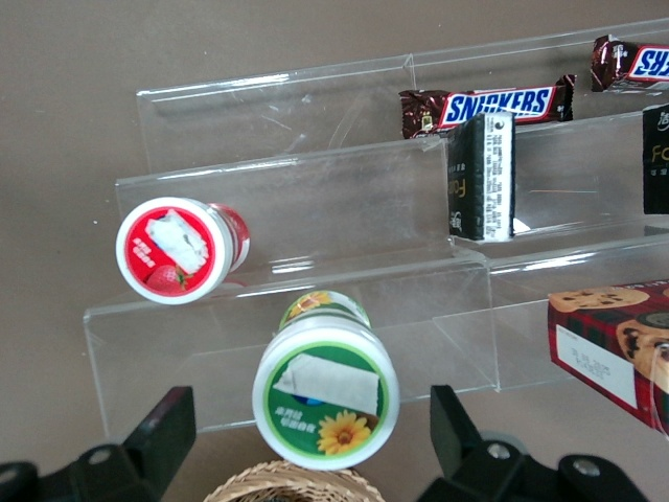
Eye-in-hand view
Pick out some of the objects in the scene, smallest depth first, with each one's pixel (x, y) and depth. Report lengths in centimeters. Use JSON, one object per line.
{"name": "red cookie box", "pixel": [615, 340], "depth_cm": 17.3}
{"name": "small black box", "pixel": [481, 162], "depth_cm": 23.1}
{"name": "clear acrylic display rack", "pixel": [368, 223], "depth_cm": 30.0}
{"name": "Snickers candy bar", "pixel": [617, 65], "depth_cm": 32.2}
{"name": "Snickers candy bar", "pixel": [430, 112], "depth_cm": 32.5}

